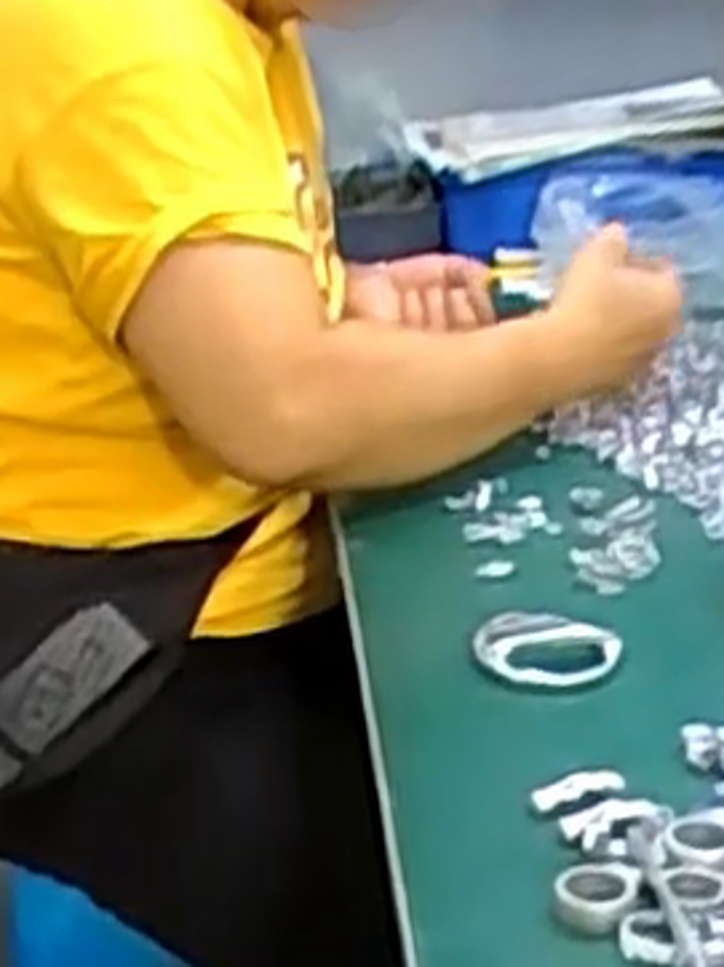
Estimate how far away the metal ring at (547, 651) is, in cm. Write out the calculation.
Endpoints: (470, 647), (623, 656)
Real span: about 6.6 cm
Span in pixels = sqrt((623 - 470)^2 + (656 - 647)^2) = 153 px
Focal length: about 1800 px
Depth = focal length * real span / span in pixels = 1800 * 6.6 / 153 = 77.6 cm
